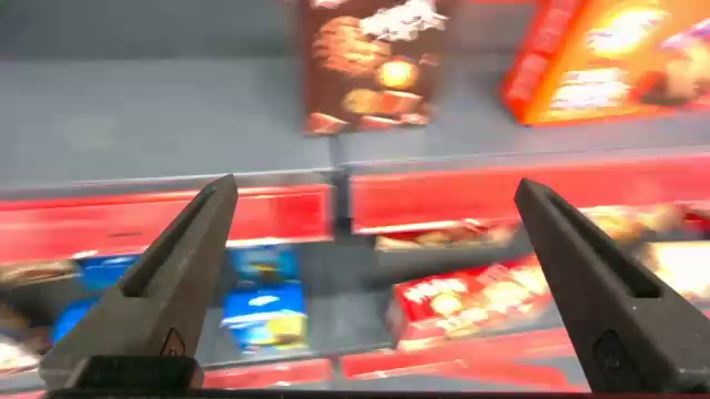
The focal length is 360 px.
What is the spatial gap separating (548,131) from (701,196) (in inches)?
4.80

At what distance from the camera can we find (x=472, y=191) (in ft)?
0.77

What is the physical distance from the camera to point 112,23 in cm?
33.3

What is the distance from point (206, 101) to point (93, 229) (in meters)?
0.12

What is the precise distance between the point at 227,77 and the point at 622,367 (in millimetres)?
299

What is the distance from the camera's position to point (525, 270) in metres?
0.49

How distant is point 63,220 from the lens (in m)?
0.21

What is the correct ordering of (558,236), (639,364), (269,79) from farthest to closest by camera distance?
(269,79)
(558,236)
(639,364)

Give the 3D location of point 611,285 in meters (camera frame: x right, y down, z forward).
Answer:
(0.055, 0.019, 0.077)

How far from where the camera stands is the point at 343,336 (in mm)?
535

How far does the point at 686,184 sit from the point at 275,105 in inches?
11.69

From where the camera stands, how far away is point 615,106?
0.838 feet

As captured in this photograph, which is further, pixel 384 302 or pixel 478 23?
pixel 384 302

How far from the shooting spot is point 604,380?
77mm

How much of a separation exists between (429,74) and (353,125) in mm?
58

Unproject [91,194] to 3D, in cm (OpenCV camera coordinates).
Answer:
(-15.4, -0.2, 21.1)

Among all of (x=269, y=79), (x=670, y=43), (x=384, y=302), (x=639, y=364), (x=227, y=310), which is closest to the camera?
(x=639, y=364)

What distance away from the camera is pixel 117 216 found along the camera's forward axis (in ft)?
0.70

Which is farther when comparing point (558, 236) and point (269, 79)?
point (269, 79)

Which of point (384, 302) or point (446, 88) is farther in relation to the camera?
point (384, 302)

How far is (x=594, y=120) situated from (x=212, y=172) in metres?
0.27

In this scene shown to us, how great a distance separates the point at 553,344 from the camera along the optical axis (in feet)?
1.85

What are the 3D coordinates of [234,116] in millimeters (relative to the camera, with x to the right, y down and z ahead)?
(-85, -58, 259)
